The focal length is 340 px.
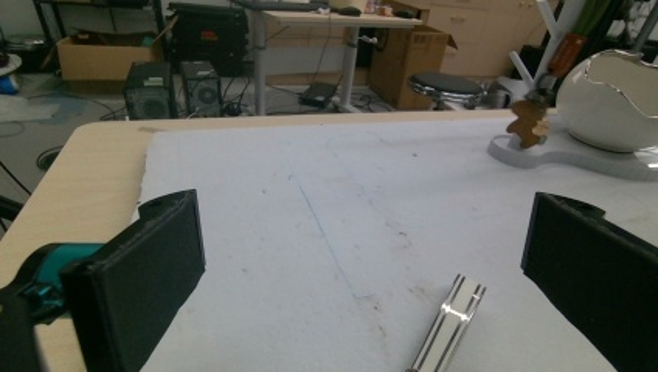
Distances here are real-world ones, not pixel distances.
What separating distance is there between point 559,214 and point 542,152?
14.59 inches

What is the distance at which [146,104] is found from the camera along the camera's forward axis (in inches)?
52.95

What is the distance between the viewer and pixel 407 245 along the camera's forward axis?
25.3 centimetres

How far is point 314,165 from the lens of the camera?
34.1 centimetres

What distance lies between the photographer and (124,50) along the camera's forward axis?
2.06m

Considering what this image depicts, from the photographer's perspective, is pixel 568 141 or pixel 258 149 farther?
pixel 568 141

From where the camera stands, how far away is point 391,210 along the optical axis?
28.9 centimetres

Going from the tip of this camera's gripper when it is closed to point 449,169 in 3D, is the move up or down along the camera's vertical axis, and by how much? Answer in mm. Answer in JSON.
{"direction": "up", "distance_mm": 25}

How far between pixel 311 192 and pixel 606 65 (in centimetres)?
41.5

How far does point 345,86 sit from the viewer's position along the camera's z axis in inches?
82.78

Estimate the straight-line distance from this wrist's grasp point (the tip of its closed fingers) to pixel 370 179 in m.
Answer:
0.22

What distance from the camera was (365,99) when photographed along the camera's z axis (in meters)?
2.49

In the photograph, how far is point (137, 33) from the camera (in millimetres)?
2375

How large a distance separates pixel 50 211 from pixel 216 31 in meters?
2.51

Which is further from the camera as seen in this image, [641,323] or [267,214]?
[267,214]

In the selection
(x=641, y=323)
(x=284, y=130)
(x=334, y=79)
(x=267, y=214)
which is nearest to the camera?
(x=641, y=323)

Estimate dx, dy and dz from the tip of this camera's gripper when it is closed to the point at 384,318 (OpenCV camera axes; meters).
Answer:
(0.023, 0.071, 0.084)

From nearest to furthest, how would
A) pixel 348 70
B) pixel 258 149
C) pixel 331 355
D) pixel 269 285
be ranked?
pixel 331 355, pixel 269 285, pixel 258 149, pixel 348 70

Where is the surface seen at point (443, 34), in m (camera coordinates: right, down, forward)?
(0.740, -0.984, 2.179)

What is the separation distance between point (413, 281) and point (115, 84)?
255.9 centimetres

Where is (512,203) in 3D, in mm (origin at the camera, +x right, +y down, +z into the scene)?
(173, 17, 316)

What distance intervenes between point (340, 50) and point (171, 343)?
2.13 meters

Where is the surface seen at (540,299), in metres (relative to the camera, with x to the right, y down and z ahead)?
(0.139, 0.075, 0.220)

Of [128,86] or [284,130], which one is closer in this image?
[284,130]

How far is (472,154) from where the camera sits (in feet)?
1.32

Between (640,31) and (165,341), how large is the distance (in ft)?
13.21

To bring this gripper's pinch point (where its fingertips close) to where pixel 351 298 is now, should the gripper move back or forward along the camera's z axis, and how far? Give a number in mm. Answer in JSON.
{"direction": "forward", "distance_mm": 94}
